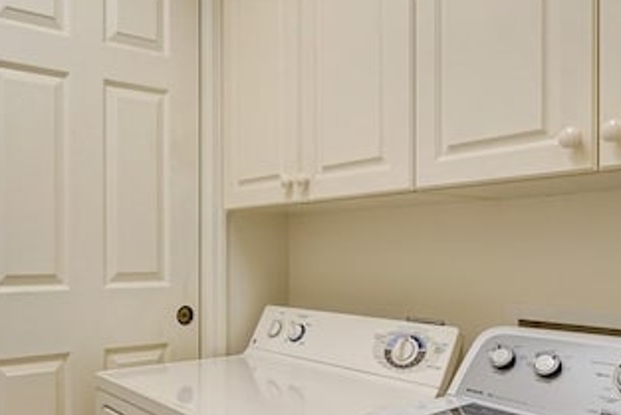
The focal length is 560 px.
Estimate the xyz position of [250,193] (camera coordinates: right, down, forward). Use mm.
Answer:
(-192, -39, 1712)

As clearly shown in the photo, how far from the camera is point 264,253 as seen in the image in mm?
1980

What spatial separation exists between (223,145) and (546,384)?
1135mm

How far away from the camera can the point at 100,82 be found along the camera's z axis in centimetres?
160

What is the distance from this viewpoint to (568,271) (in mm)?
1444

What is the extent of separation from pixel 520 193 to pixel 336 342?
59 cm

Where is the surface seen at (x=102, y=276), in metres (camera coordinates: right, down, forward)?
(-0.63, 0.21, 1.57)

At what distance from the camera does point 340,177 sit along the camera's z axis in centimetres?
147

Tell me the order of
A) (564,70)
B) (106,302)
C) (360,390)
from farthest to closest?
(106,302) > (360,390) > (564,70)

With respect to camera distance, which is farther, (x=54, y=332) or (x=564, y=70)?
(x=54, y=332)

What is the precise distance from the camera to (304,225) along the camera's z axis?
6.64 ft

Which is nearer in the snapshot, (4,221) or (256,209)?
(4,221)

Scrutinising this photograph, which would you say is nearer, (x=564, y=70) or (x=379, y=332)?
(x=564, y=70)

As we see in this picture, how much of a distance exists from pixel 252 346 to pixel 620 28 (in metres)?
1.23

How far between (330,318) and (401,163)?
21.0 inches

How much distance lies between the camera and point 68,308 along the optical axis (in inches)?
58.8

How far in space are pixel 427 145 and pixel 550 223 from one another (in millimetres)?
401

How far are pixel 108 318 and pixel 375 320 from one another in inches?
30.5

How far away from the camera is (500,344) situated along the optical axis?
4.16 feet

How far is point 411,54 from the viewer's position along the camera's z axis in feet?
4.40

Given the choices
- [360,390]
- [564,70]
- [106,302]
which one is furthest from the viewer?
[106,302]

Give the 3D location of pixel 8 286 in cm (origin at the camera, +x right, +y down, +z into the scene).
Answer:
(-83, 22, 139)

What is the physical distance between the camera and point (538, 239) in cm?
149
